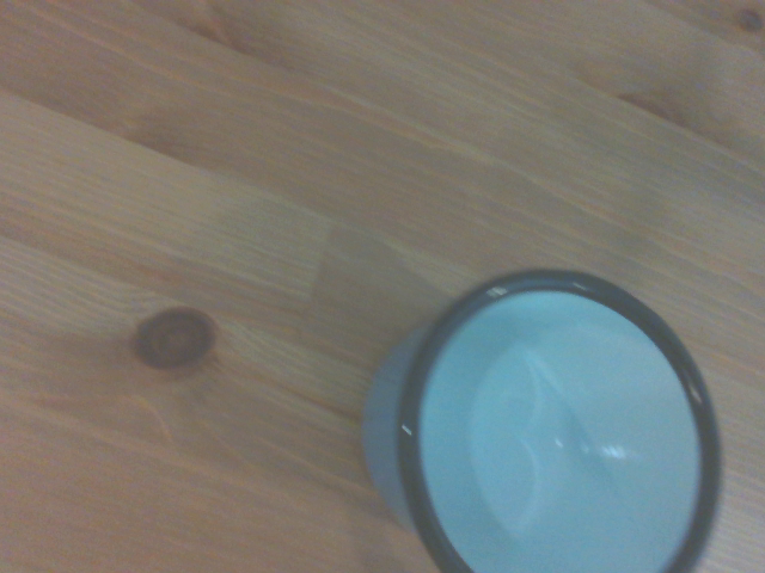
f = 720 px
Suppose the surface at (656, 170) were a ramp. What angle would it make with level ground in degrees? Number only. 0
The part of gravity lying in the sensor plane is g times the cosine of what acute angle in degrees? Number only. 75
